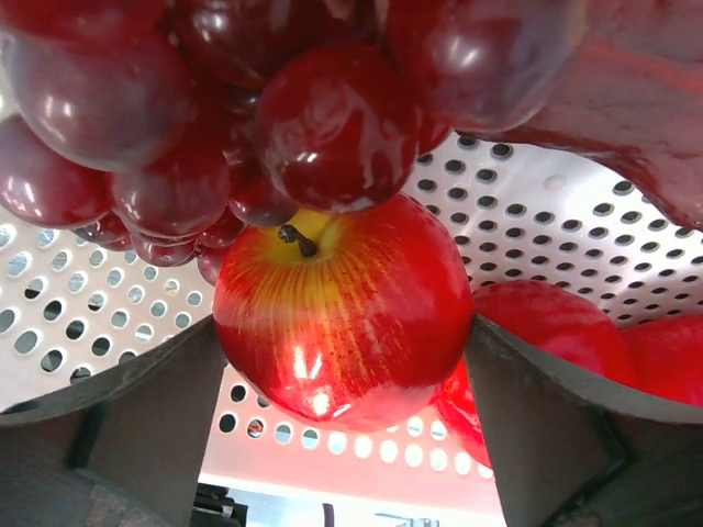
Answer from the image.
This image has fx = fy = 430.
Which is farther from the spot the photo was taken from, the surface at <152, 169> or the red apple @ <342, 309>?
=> the red apple @ <342, 309>
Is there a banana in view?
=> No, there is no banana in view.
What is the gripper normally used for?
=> Grasping and holding objects.
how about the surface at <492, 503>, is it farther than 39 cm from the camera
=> nope
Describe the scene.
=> A gripper's two dark fingers are on either side of a shiny red and yellow apple. A bunch of dark red grapes hangs above it, and other glossy red items are off to the right. Behind them is a pale surface full of round holes.
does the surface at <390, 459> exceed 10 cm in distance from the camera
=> yep
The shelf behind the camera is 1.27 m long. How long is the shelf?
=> The shelf is 1.27 m long.
